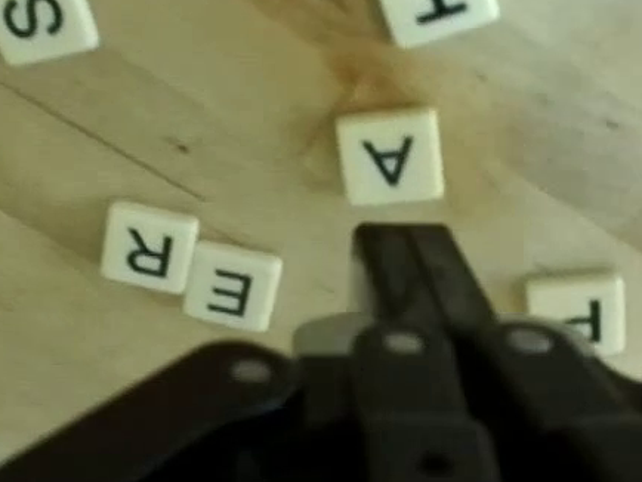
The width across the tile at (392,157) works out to 19 millimeters.
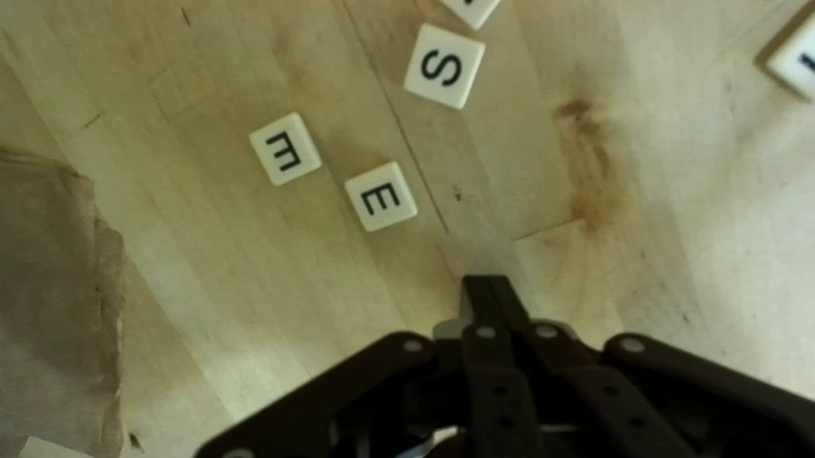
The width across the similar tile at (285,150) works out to 19 millimeters.
